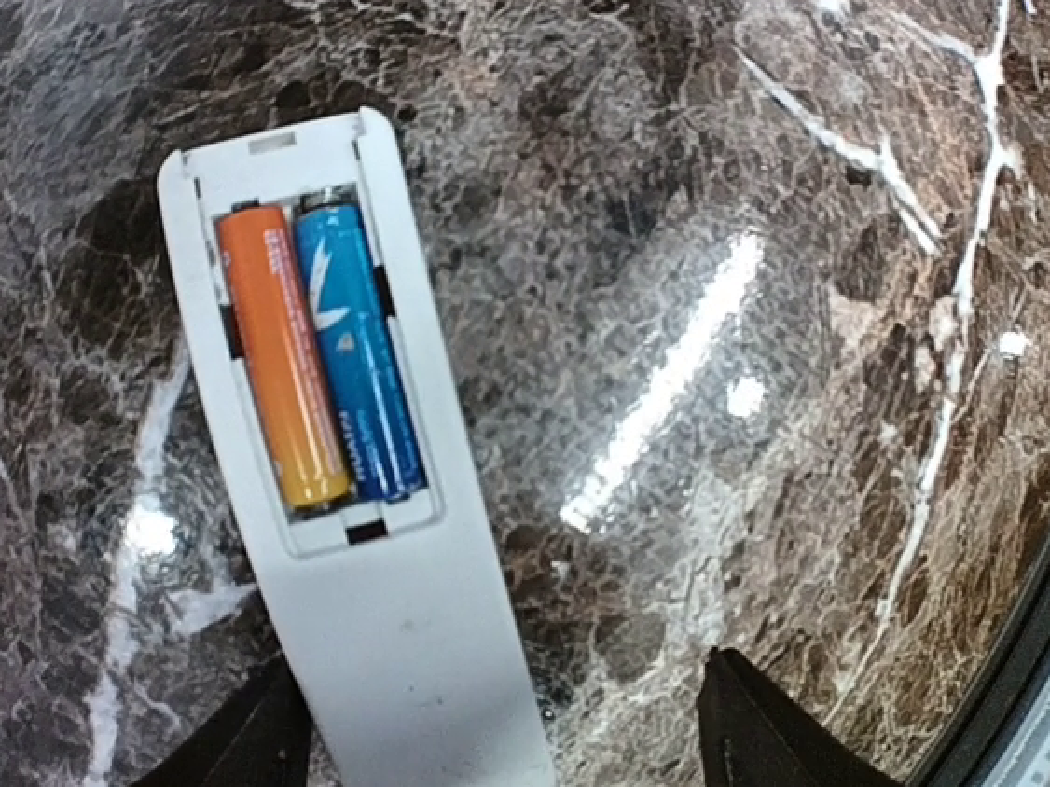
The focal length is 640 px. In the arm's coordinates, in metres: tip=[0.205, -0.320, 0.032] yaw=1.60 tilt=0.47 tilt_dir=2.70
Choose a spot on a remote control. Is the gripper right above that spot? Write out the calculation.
Remote control: at (400, 648)
Where the gripper would land: (507, 690)
Gap right in the image ≈ -0.017 m
Gap up in the image ≈ 0.011 m
Image right, in the arm's axes = (cos(yaw), sin(yaw)) = (cos(1.60), sin(1.60)) = (-0.029, 1.000)
Image up, in the arm's axes = (-sin(yaw), cos(yaw)) = (-1.000, -0.029)
Move = gap right × image right + gap up × image up = -0.017 × (-0.029, 1.000) + 0.011 × (-1.000, -0.029) = (-0.011, -0.017) m
New position = tip + move = (0.205, -0.320) + (-0.011, -0.017) = (0.194, -0.337) m
Length of the move = √((-0.011)² + (-0.017)²) = 0.02025 m
Lined up (within 0.02 m)? 0.02025 ≥ 0.02, so no
